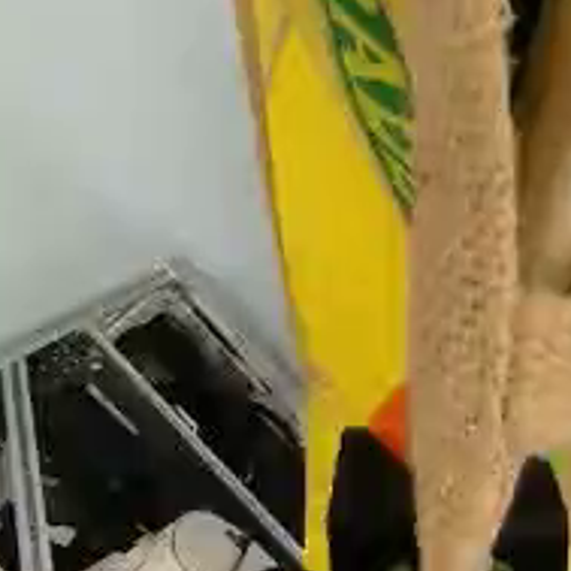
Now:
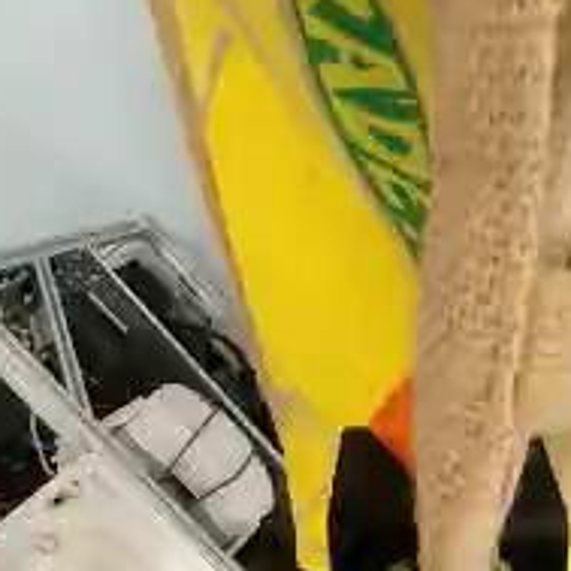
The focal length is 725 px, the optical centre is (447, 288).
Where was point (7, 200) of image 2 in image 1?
[32, 228]
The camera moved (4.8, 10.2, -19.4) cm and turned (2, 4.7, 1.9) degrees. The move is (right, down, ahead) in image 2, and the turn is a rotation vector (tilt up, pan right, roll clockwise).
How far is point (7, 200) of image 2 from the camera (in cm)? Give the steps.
Same point in image 1: (32, 228)
Lens distortion: small
With the camera's turn undone = (32, 228) rotated by (-2, -4.7, -1.9) degrees = (-52, 266)
Shift in y = 266 - 200 = 66 px
Pixels from centre = 266 - 288 = -22 px
Depth = (focal length * move down - pixels from centre * move ahead) / shift = (725 * 10.2 - (-22) * (-19.4)) / 66 = (7395 - 426.8) / 66 = 6968.2 / 66 = 105.6 cm
